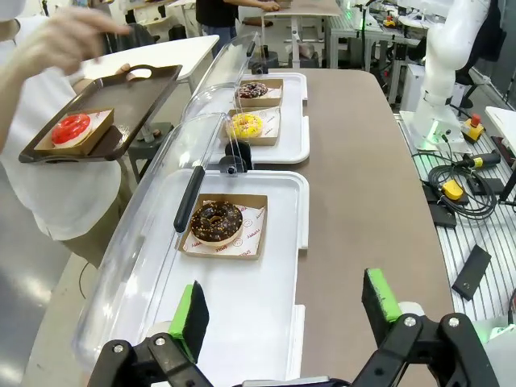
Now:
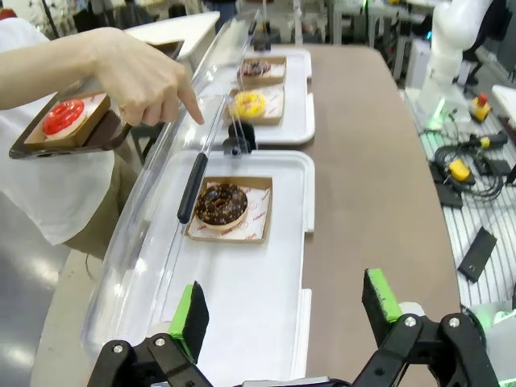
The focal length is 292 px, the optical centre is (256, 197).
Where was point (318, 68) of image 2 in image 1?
[314, 91]
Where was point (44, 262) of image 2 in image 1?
[37, 280]
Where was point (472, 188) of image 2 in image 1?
[465, 207]
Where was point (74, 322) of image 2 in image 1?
[66, 339]
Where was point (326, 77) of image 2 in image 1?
[321, 100]
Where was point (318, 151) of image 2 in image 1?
[312, 172]
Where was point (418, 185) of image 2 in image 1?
[411, 204]
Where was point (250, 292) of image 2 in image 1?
[244, 307]
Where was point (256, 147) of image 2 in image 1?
[252, 166]
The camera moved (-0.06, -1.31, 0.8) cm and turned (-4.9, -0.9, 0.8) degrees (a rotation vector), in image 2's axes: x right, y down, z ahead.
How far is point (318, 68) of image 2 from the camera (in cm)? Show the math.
In image 1: (314, 91)
Lens distortion: too large to triangulate
Depth by eye ≈ 82.6 cm
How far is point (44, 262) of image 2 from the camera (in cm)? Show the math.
In image 1: (37, 280)
Lens distortion: too large to triangulate
Depth by eye ≈ 151.5 cm
